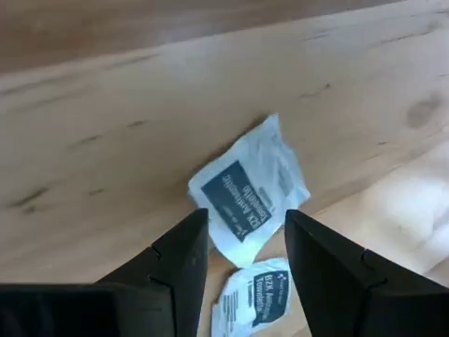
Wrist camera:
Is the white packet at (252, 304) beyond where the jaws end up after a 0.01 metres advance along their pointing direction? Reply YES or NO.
YES
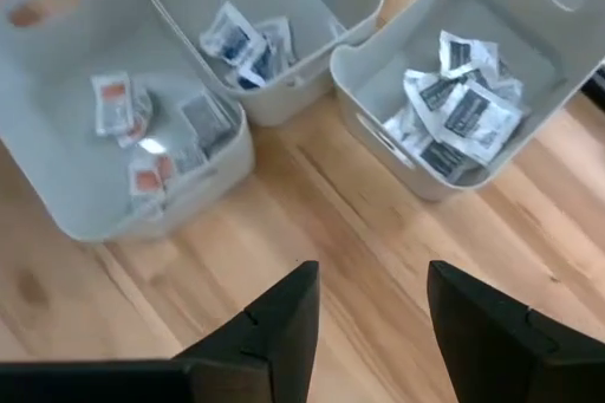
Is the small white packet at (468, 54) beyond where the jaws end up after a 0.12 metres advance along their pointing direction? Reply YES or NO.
YES
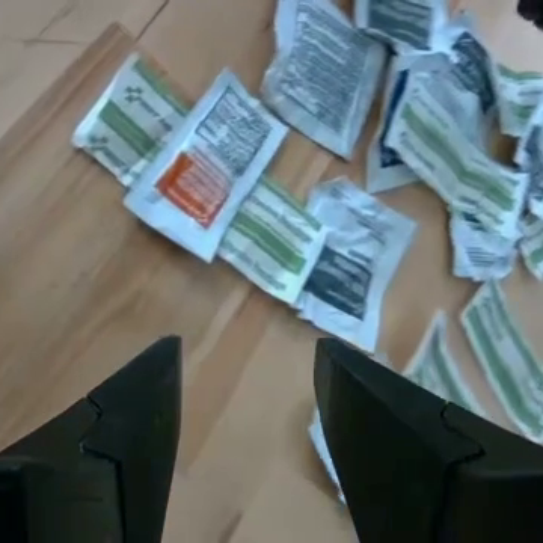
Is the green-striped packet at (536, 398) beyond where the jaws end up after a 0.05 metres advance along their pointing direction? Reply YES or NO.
YES
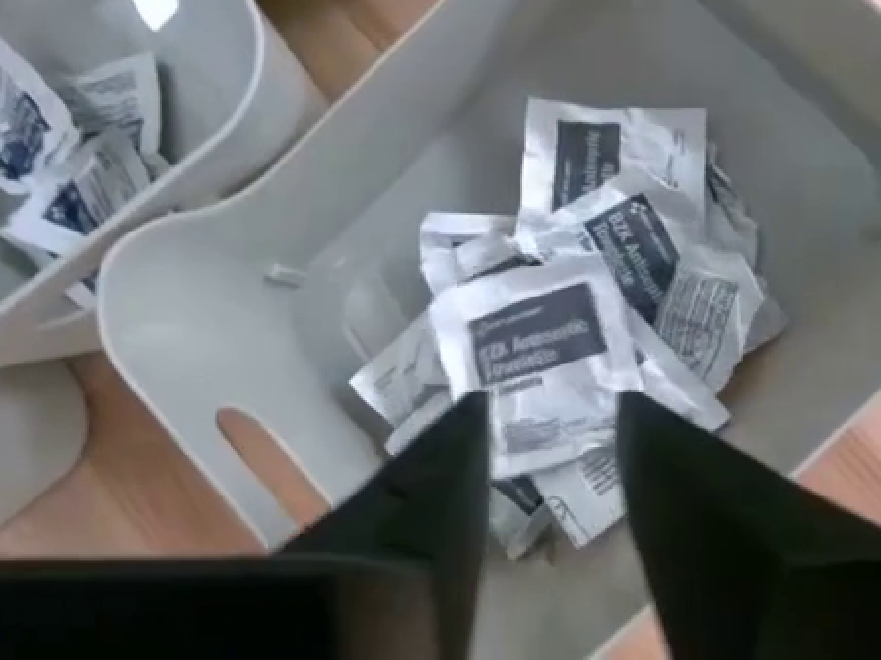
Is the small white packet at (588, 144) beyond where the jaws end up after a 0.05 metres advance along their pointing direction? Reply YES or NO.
YES
